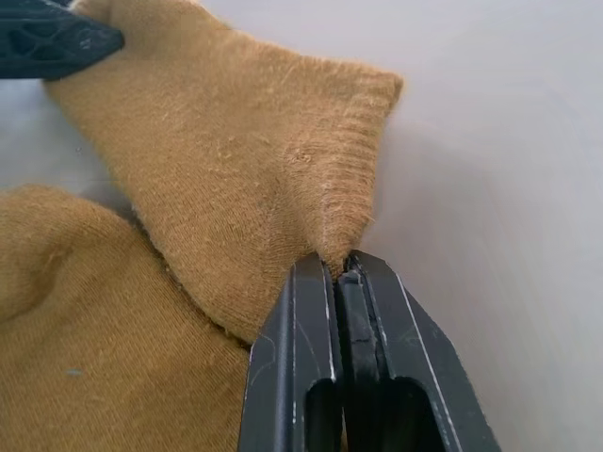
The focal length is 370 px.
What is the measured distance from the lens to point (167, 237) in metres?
0.108

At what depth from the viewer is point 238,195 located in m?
0.110

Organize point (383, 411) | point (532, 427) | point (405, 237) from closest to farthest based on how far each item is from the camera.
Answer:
point (383, 411), point (532, 427), point (405, 237)

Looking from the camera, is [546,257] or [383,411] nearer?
[383,411]

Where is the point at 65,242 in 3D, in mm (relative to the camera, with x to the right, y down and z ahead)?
(-65, 5, 103)

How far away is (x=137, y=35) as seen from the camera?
154 mm

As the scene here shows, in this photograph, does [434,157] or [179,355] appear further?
[434,157]

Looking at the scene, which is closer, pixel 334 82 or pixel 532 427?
pixel 532 427

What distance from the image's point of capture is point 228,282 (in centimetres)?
9.8

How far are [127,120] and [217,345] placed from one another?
3.67 inches

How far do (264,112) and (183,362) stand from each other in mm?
78

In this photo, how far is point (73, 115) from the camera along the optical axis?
148mm

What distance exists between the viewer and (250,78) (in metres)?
0.128

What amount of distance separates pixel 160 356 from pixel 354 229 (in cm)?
5.8

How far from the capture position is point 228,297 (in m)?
0.096

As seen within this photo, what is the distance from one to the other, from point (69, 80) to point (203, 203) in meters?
0.098

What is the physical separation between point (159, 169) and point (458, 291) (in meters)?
0.098

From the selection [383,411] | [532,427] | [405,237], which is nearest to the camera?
[383,411]

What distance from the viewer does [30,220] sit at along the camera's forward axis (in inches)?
4.04

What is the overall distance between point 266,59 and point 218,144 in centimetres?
3.5

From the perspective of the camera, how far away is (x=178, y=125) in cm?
13.0

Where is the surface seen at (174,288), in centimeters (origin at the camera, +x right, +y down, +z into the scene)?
(-3.4, 1.8, 10.4)

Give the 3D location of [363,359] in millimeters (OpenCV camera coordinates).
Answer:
(11, 22, 61)
